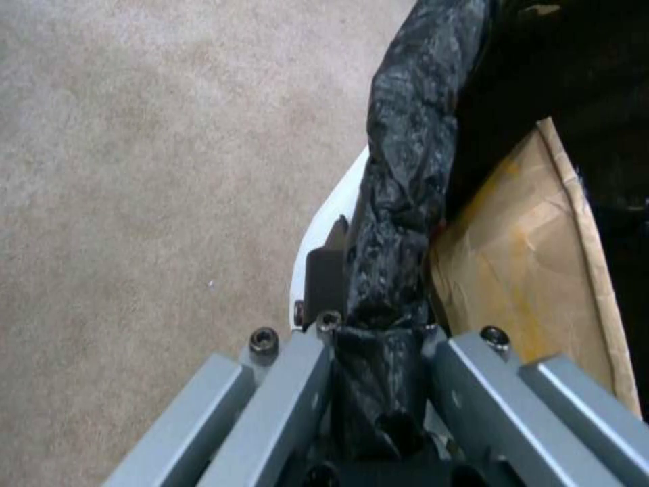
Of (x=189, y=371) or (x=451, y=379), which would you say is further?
(x=189, y=371)

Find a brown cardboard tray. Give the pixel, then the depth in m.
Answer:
(528,272), 0.148 m

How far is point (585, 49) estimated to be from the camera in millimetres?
156

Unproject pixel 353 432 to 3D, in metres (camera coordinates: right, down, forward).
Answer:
(0.008, 0.038, 0.087)

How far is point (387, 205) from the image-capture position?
9.7 cm

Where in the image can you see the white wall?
[325,209]

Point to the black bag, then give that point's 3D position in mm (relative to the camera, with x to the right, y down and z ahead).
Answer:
(398, 168), at (22, -16, 98)

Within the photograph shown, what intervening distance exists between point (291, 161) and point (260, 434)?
60.2 centimetres

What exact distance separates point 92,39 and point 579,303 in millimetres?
774

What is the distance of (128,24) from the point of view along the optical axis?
659 mm

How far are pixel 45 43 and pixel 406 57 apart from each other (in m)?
0.721

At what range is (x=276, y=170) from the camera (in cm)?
63.1

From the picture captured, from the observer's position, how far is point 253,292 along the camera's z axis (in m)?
0.513

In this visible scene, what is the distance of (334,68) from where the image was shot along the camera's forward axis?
0.831 m

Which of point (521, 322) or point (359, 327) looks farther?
point (521, 322)

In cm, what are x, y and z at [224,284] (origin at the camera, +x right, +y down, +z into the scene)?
(-15.0, 5.0, 50.3)

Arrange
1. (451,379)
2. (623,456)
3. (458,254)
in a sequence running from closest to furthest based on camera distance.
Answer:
(623,456), (451,379), (458,254)

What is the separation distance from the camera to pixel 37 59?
0.554m

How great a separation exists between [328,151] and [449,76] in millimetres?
603

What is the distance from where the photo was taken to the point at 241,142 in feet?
2.067
